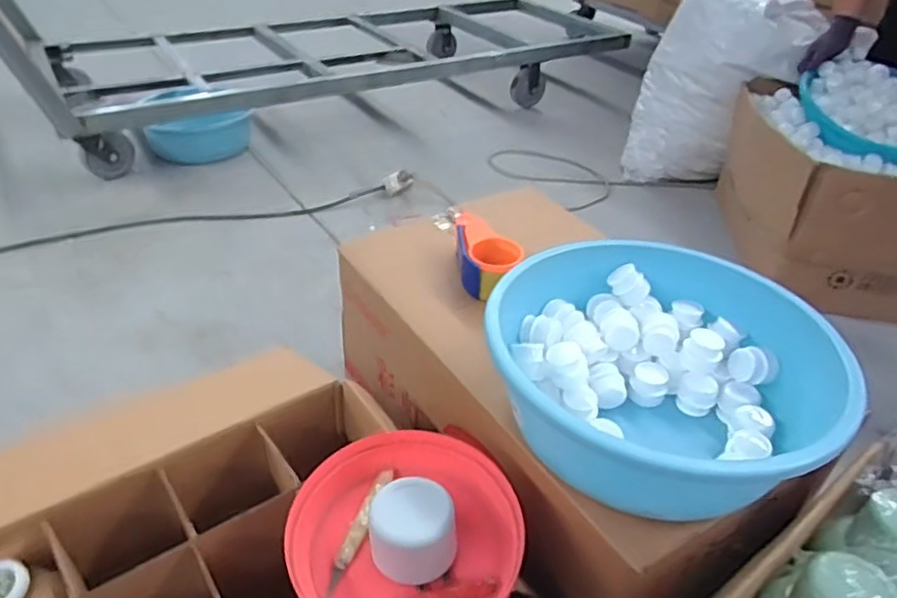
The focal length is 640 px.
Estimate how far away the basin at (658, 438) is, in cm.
71.5
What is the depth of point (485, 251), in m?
0.928
